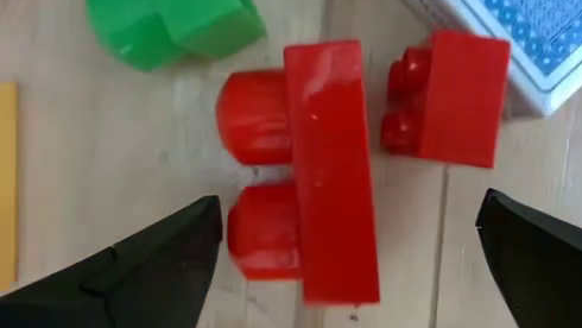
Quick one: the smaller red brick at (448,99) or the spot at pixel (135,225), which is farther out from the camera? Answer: the spot at pixel (135,225)
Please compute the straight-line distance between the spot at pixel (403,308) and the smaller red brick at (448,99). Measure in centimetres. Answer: ~7.1cm
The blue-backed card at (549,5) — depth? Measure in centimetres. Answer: ~9.9cm
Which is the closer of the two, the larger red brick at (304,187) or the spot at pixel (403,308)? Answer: the larger red brick at (304,187)
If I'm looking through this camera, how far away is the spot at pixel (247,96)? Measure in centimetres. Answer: ~9.9cm
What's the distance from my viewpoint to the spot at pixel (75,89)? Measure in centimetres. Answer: ~12.4cm
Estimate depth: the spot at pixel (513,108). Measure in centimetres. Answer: ~11.1cm
